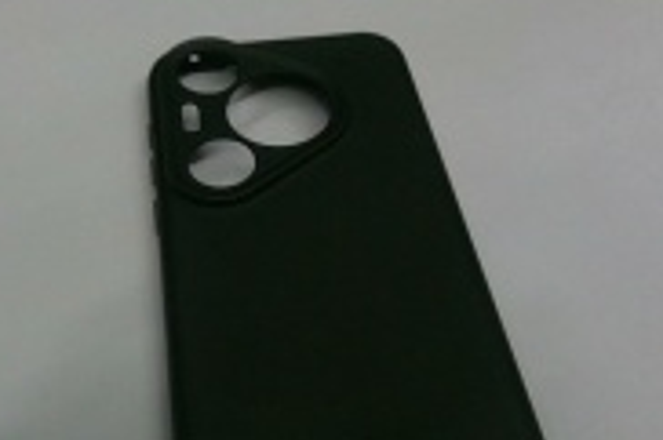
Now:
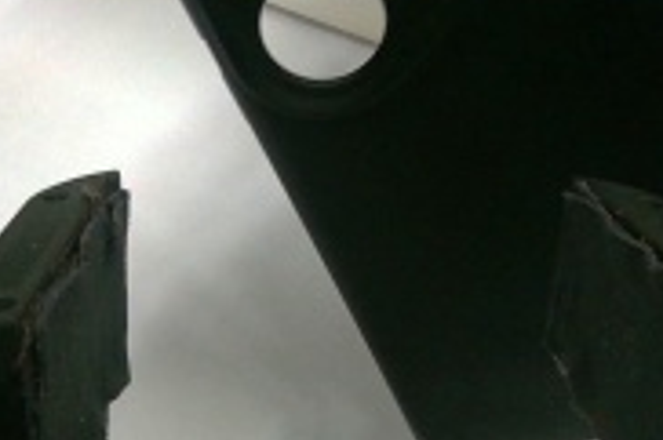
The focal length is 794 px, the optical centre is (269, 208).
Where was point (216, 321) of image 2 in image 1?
out of view
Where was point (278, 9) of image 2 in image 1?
out of view
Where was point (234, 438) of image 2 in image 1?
out of view
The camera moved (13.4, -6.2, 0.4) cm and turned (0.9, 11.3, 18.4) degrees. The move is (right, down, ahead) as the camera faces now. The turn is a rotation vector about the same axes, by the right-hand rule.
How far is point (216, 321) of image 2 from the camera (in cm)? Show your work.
Match in image 1: out of view, so can't triangulate
Depth ≈ 23.1 cm
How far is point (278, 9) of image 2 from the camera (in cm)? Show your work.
Match in image 1: out of view, so can't triangulate
Depth ≈ 31.5 cm
